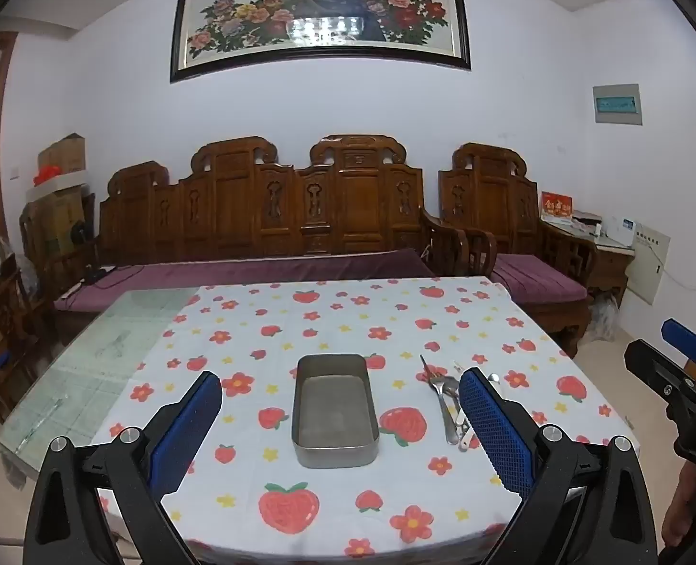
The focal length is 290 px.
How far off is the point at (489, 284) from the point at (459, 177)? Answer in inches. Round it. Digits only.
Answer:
34
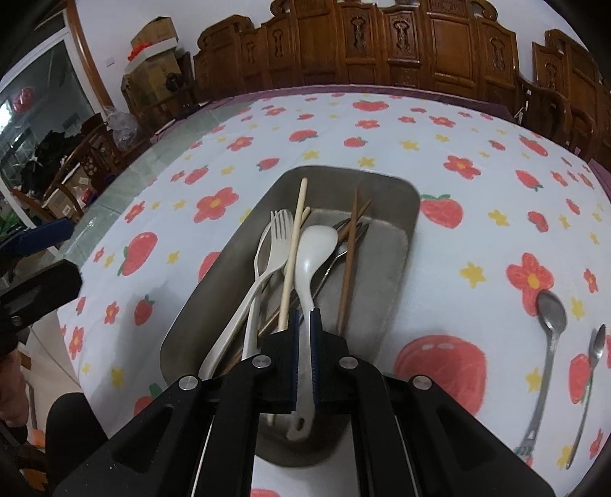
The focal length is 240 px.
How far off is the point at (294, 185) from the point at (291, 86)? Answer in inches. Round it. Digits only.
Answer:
50
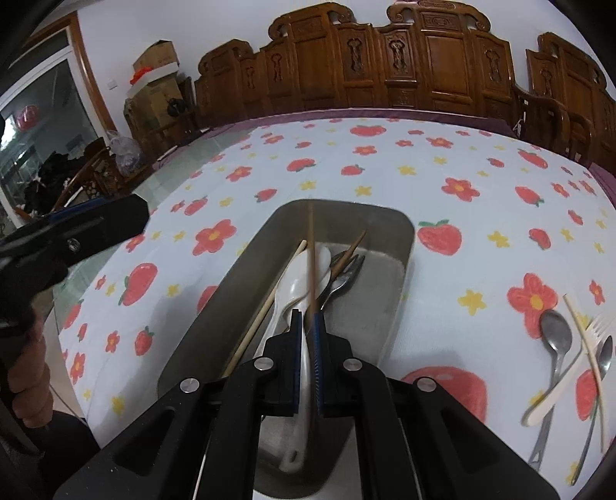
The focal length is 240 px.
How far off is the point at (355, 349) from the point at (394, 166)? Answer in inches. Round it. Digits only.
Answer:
11
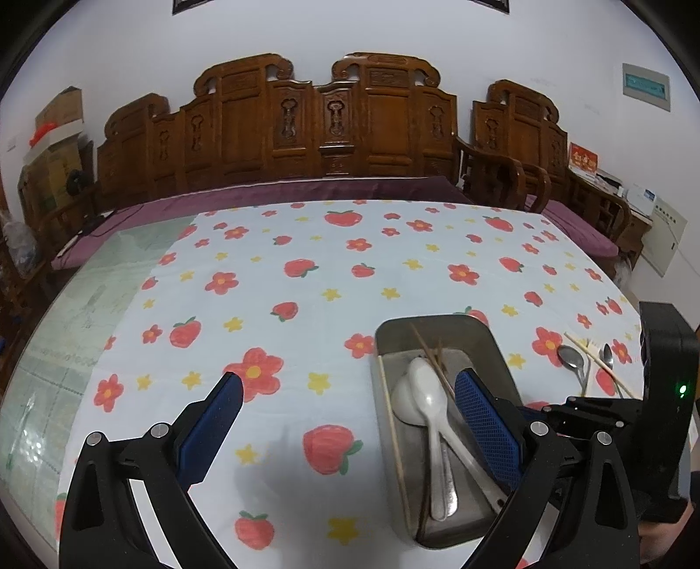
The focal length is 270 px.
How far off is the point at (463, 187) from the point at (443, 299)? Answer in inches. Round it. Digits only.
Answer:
36
